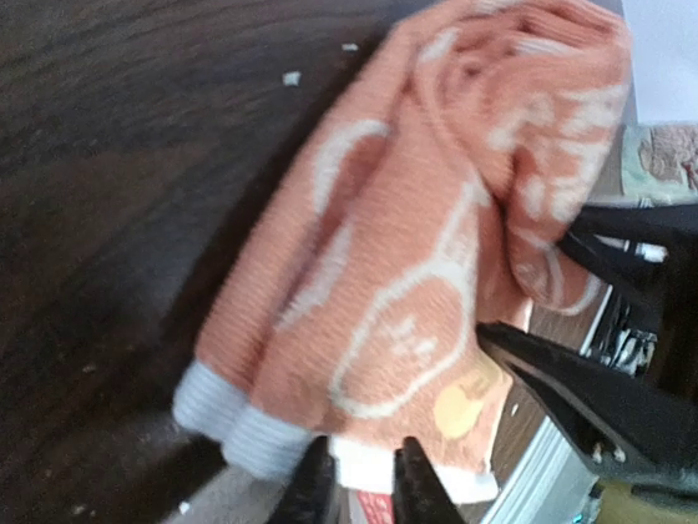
Measured left/right from the fingertips, the orange towel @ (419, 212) sits 0.5 inches to the right.
The orange towel lies ahead of the gripper tips, along the gripper axis, by 1.0 inches.
Aligning the fingers with the orange towel, as seen in the wrist camera, takes a vertical move of 2.1 inches up.
